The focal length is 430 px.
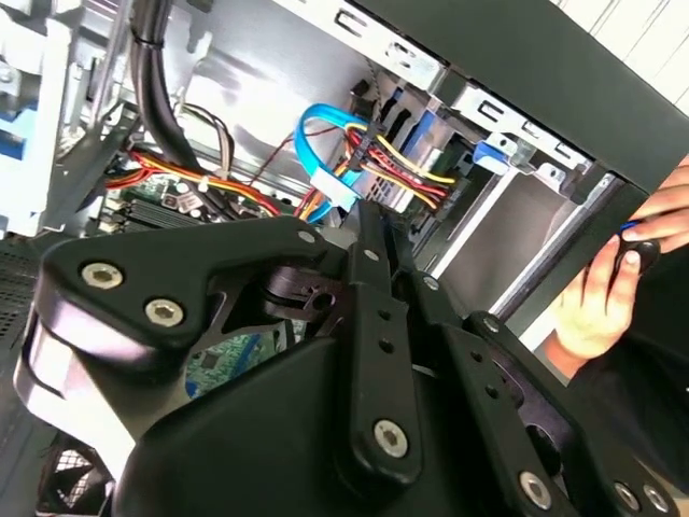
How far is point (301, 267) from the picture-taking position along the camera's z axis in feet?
0.363

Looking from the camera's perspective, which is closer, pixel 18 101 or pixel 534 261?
pixel 18 101

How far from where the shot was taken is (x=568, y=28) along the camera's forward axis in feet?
0.527

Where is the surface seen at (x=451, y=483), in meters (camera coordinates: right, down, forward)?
(0.018, 0.037, 0.069)

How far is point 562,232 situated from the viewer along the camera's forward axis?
225 millimetres

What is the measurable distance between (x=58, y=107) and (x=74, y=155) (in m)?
0.080

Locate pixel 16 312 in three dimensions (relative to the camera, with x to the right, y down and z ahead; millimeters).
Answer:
(-206, 36, 265)

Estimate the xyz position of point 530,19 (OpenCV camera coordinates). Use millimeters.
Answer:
(69, -88, 157)

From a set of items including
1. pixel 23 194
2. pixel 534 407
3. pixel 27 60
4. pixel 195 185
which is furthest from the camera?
pixel 195 185

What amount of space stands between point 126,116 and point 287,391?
28.1cm

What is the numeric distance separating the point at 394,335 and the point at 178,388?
42 mm

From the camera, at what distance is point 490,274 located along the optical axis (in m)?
0.289

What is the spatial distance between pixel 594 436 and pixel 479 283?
212 millimetres

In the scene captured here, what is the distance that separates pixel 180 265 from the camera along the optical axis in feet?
0.264

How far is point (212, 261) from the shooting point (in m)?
0.086

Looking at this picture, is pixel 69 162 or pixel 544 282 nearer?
pixel 69 162

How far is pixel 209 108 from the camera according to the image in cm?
31.9

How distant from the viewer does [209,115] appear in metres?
0.275

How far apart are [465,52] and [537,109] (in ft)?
0.140

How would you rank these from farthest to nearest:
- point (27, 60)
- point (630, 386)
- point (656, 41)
point (630, 386), point (656, 41), point (27, 60)

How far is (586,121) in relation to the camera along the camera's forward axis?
7.27 inches

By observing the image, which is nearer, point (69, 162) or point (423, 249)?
point (69, 162)

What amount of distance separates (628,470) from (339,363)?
0.201 ft
